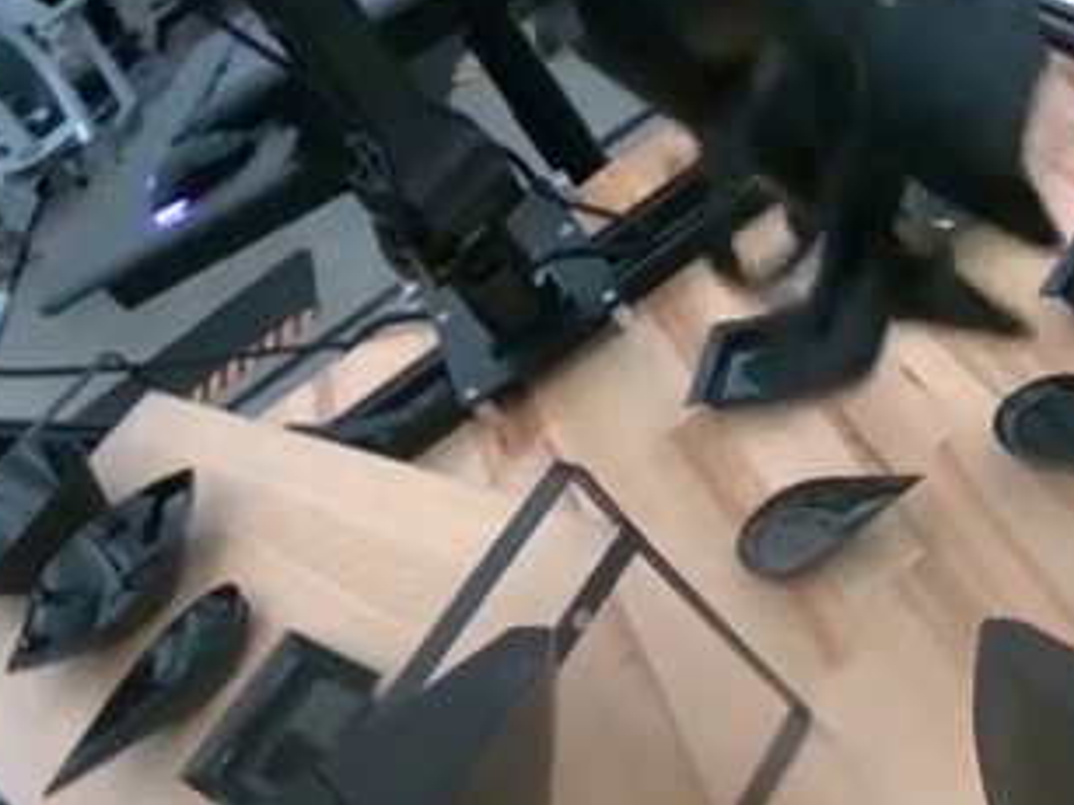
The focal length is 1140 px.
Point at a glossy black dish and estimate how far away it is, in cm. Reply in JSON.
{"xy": [190, 663], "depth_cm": 42.3}
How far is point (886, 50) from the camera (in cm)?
33.8
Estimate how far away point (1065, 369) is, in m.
0.52
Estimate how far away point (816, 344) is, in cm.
38.0
